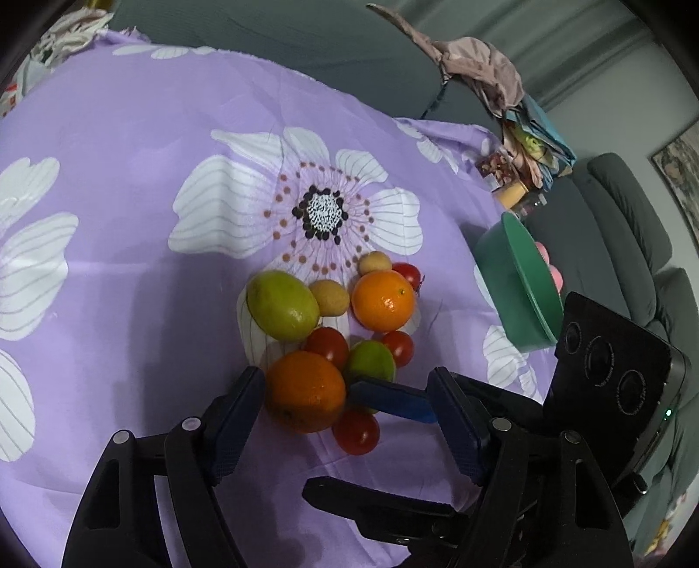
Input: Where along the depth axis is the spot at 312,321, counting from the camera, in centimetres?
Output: 14.7 cm.
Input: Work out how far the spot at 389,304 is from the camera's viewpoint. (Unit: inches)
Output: 7.1 in.
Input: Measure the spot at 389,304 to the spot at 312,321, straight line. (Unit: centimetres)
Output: 5.8 cm.
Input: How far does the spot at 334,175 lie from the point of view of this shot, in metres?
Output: 0.215 m.
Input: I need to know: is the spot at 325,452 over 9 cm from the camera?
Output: Yes.
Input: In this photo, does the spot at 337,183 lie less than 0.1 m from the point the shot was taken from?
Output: No.
